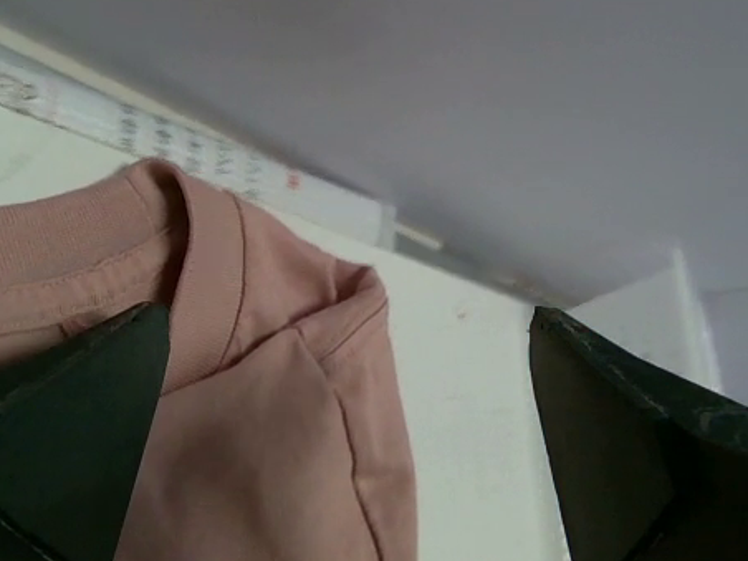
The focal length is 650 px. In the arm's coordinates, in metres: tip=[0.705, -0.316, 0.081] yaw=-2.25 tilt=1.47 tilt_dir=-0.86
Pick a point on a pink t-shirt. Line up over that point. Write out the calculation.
Pink t-shirt: at (290, 364)
Where the gripper would land: (176, 352)
Error right in the image: about 0.040 m
Error up in the image: about 0.006 m
Image right, in the arm's axes = (cos(yaw), sin(yaw)) = (cos(-2.25), sin(-2.25)) = (-0.628, -0.778)
Image up, in the arm's axes = (-sin(yaw), cos(yaw)) = (0.778, -0.628)
Move = error right * image right + error up * image up = 0.040 * (-0.628, -0.778) + 0.006 * (0.778, -0.628) = (-0.020, -0.035) m
Target = tip + move = (0.705, -0.316) + (-0.020, -0.035) = (0.685, -0.351) m
Length of the move = sqrt((-0.020)^2 + (-0.035)^2) = 0.040 m
Lined up before the move (within 0.02 m)? 0.040 >= 0.02, so no
